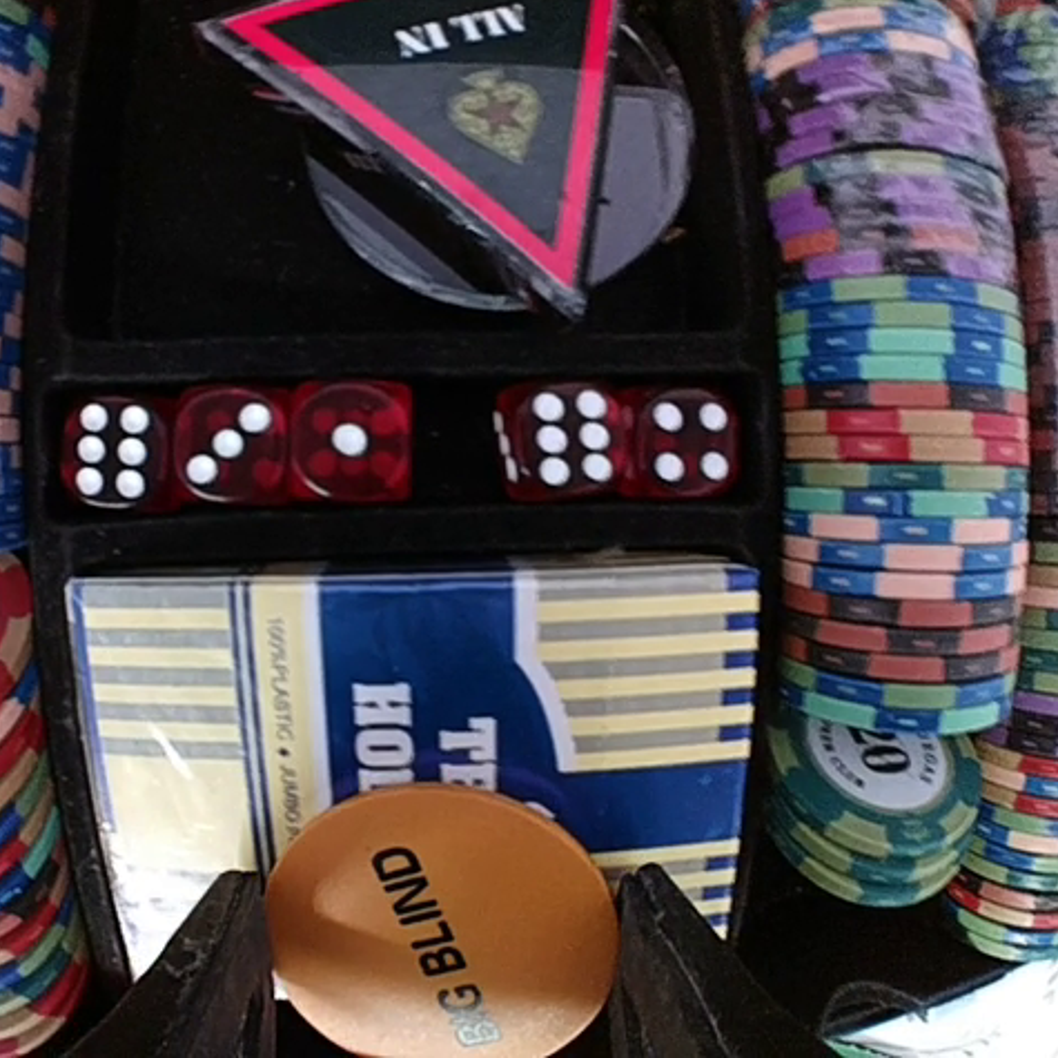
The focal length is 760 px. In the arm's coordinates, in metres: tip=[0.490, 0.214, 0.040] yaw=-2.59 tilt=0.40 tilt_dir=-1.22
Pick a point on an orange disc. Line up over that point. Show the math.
Orange disc: at (442, 918)
Spot straight below the gripper: (444, 907)
Offset right in the image: about -0.001 m
Offset up in the image: about 0.003 m
Image right, in the arm's axes = (cos(yaw), sin(yaw)) = (cos(-2.59), sin(-2.59)) = (-0.852, -0.524)
Image up, in the arm's axes = (-sin(yaw), cos(yaw)) = (0.524, -0.852)
Move = offset right * image right + offset up * image up = -0.001 * (-0.852, -0.524) + 0.003 * (0.524, -0.852) = (0.002, -0.002) m
Target = tip + move = (0.490, 0.214) + (0.002, -0.002) = (0.492, 0.212) m
Distance to move = sqrt(0.002^2 + (-0.002)^2) = 0.003 m
Lined up before the move (within 0.02 m)? 0.003 < 0.02, so yes
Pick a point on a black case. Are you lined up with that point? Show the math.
Black case: at (190, 266)
Spot straight below the gripper: (444, 907)
Offset right in the image: about -0.035 m
Offset up in the image: about 0.092 m
Image right, in the arm's axes = (cos(yaw), sin(yaw)) = (cos(-2.59), sin(-2.59)) = (-0.852, -0.524)
Image up, in the arm's axes = (-sin(yaw), cos(yaw)) = (0.524, -0.852)
Move = offset right * image right + offset up * image up = -0.035 * (-0.852, -0.524) + 0.092 * (0.524, -0.852) = (0.078, -0.060) m
Target = tip + move = (0.490, 0.214) + (0.078, -0.060) = (0.568, 0.154) m
Distance to move = sqrt(0.078^2 + (-0.060)^2) = 0.098 m
Lined up (within 0.02 m)? 0.098 >= 0.02, so no
